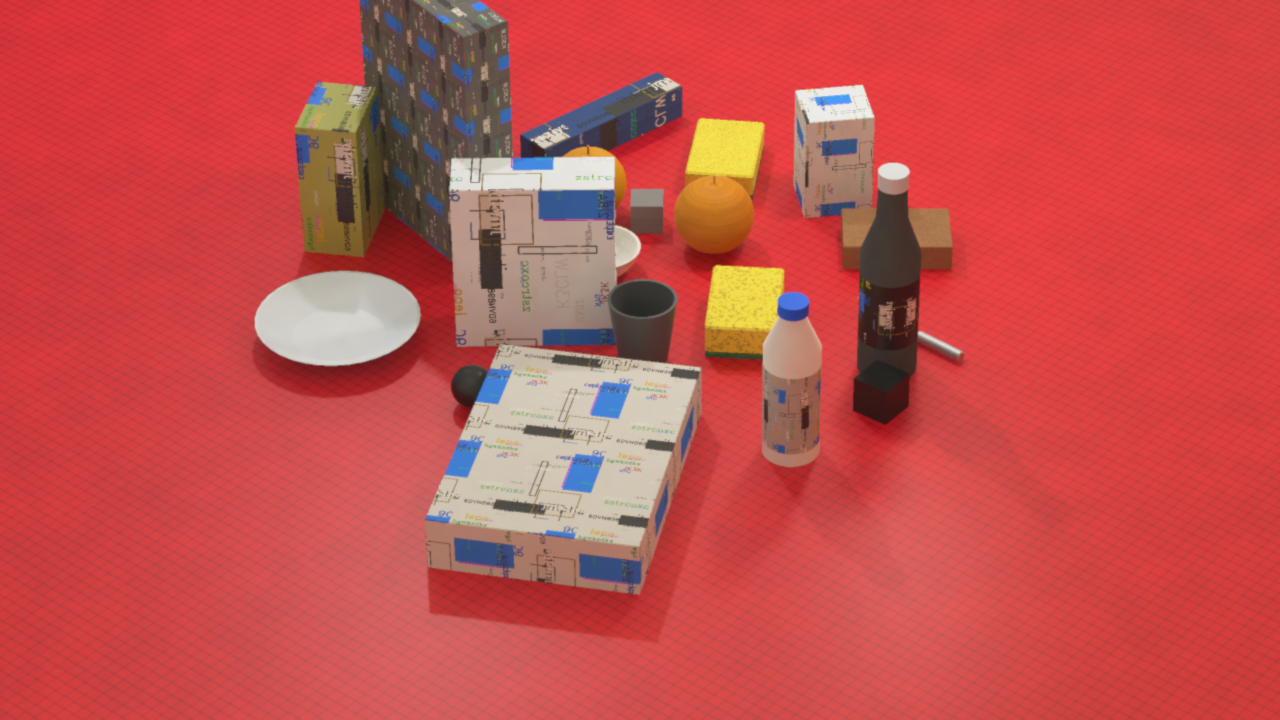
* **the box at (435, 100) depth value:** 366 centimetres.
* **camera depth of point (588, 462):** 338 centimetres.
* **measured distance the bottle at (889, 279) to the box at (435, 100):** 51 centimetres.
* **camera range to point (444, 633):** 326 centimetres.
* **distance camera to the bottle at (889, 279):** 350 centimetres.
* **the cube at (881, 392) depth from viewpoint:** 350 centimetres.
